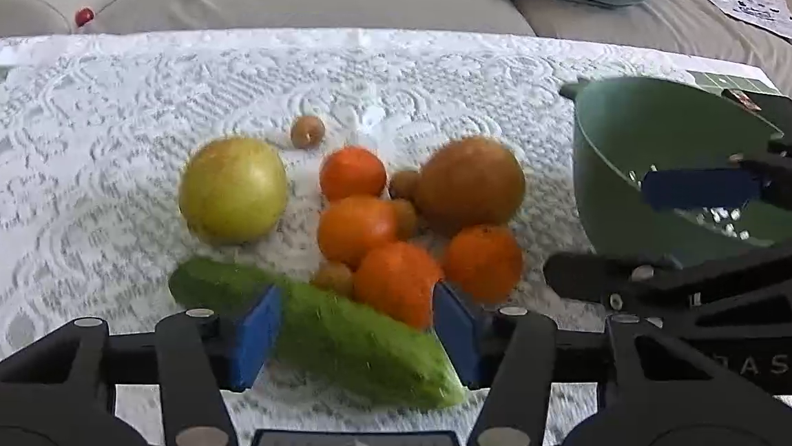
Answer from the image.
(1) If you convert top-origin pixel y to y-up coordinates using y' = height - y, which has the larger y', the cucumber or the large yellow-green fruit near column 235, row 182?
Solution: the large yellow-green fruit
(2) Which way does the large yellow-green fruit near column 235, row 182 travel if it's shoved inward, toward the photo's middle, left or right?
Solution: right
